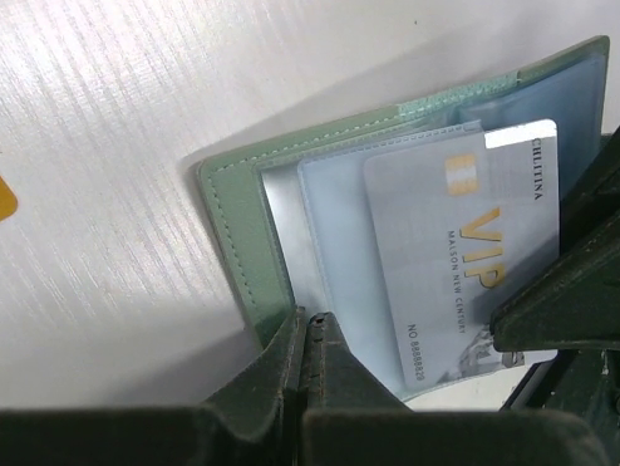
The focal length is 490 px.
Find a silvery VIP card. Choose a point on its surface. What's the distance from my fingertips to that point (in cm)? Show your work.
Where the fingertips would meet: at (316, 324), depth ≈ 14.9 cm
Silvery VIP card: at (466, 211), depth ≈ 14.0 cm
Ahead = object depth - fingertip depth = 14.0 - 14.9 = -0.9 cm
Right of the fingertips ≈ 4.3 cm
Down from the fingertips ≈ -3.3 cm
Total distance = √(ahead² + right² + down²) = √((-0.9)² + 4.3² + (-3.3)²) = 5.5 cm
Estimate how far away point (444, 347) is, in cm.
16.0
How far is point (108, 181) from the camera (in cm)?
11.5
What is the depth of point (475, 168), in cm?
13.4
